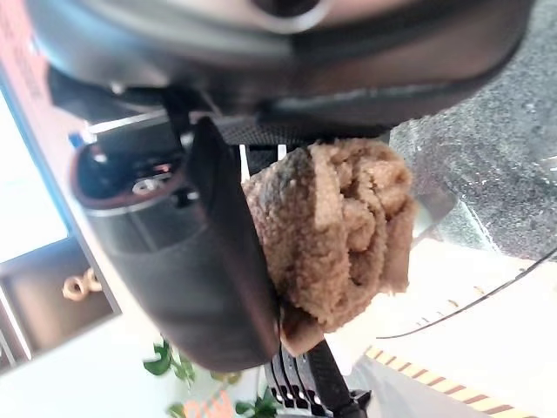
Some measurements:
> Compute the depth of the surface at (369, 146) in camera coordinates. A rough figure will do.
Around 8 cm.
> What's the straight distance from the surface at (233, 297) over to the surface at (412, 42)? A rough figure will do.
Around 6 cm.
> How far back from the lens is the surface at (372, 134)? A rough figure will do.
Around 7 cm.
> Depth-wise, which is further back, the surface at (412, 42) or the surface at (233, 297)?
The surface at (233, 297).
